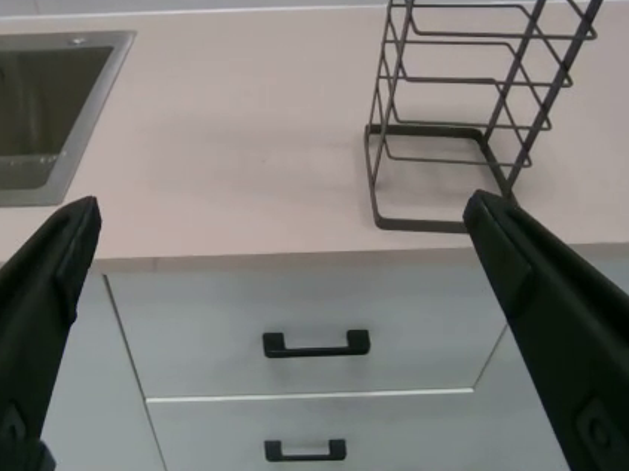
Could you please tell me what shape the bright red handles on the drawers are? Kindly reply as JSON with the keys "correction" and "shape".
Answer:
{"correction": "The drawer handles are black, not bright red.", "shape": "horizontal bar"}
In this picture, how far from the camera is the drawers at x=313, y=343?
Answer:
0.481 m
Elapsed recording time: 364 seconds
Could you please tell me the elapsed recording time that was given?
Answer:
The elapsed recording time given is 364 seconds.
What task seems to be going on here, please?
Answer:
The open gripper seems to be facing a kitchen counter and its drawers, perhaps to open a drawer or handle the wire rack, though the exact task isn't clear.
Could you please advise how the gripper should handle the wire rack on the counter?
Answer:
Grip one of its dark wire bars firmly and lift slowly, keeping the rack level so it doesn't tip.
